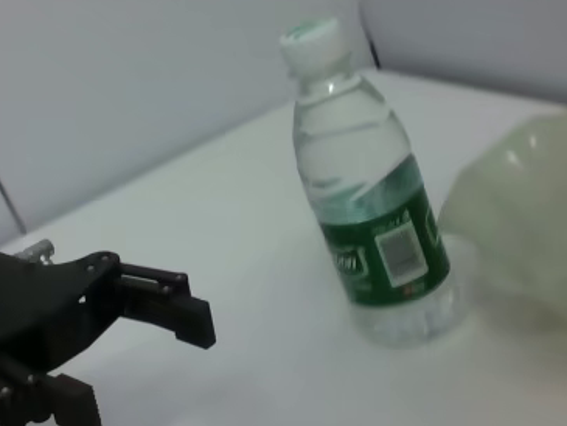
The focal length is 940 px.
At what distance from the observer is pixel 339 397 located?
0.491 meters

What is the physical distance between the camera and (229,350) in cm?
56.6

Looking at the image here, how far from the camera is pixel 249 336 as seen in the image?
573 millimetres

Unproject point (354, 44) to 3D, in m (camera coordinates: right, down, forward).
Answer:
(0.074, -0.176, 0.978)

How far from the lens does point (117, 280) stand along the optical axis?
15.78 inches

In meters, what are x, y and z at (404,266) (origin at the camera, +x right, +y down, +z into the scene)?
(0.061, 0.027, 0.480)

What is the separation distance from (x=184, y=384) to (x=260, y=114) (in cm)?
45.3

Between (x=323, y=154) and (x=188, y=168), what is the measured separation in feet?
1.409

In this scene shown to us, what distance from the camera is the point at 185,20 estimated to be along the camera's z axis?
0.899 meters

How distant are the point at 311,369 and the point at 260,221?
8.46 inches

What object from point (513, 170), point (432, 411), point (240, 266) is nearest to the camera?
point (432, 411)

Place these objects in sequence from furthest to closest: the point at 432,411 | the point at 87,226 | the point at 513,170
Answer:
1. the point at 87,226
2. the point at 513,170
3. the point at 432,411

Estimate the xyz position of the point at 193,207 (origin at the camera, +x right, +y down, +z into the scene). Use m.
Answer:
(-0.076, -0.004, 0.789)

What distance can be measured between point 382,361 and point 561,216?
130 millimetres

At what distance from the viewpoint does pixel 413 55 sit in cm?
91.6

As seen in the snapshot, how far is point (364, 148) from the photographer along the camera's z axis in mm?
461

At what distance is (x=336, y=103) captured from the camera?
1.510 feet

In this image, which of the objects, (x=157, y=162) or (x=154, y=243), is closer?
(x=154, y=243)

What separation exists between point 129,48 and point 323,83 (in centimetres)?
46.6

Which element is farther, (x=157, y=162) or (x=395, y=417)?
(x=157, y=162)

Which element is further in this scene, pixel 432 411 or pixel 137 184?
pixel 137 184

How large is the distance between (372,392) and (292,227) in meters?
0.223

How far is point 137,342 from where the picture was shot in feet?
2.016
